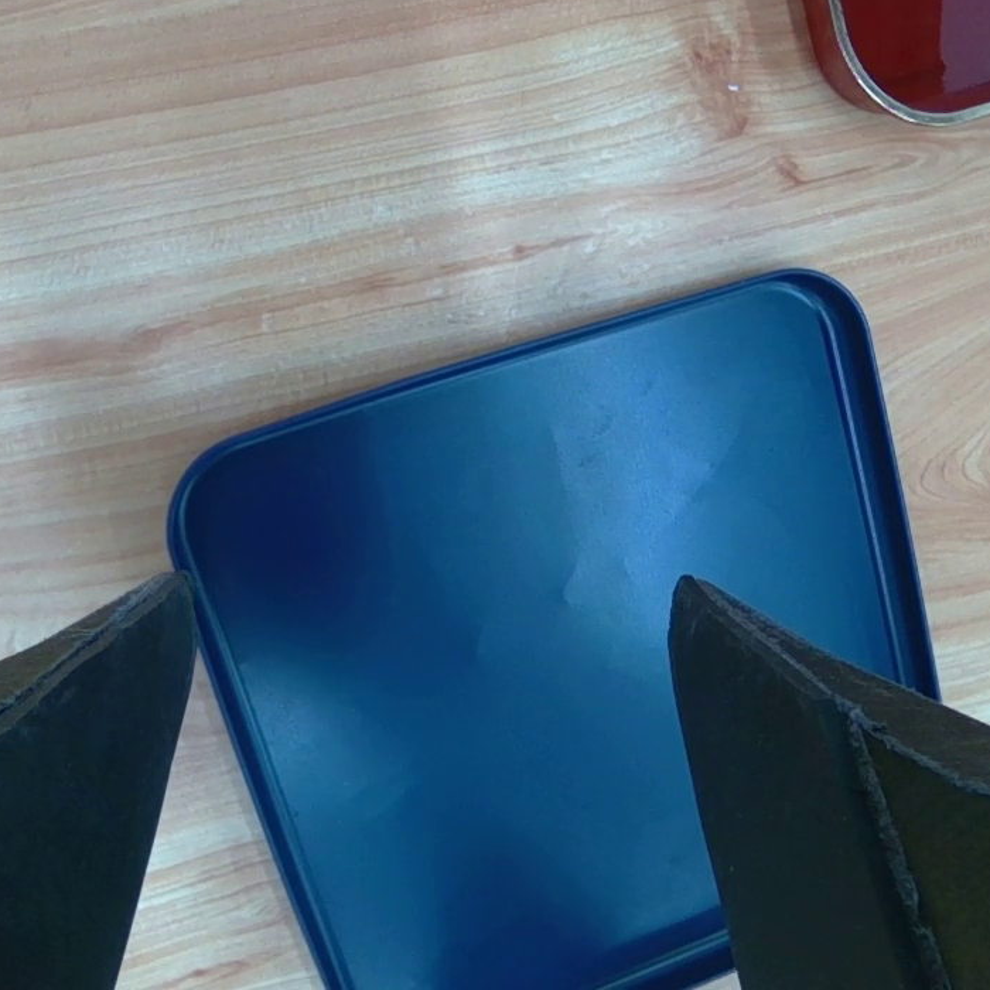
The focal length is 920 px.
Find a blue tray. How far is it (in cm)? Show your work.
Location: (439, 539)
Opposite edges: (245, 768), (915, 576)
Size in the image = sqrt((915 - 245)**2 + (768 - 576)**2) = 697 px
Actual size ~ 19.2 cm
Depth = focal length * actual size / size in the image = 920 * 19.2 / 697 = 25.3 cm
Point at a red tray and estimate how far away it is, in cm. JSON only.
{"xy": [941, 44], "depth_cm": 24.0}
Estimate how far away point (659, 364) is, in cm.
24.0
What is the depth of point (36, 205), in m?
0.209
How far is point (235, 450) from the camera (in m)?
0.223
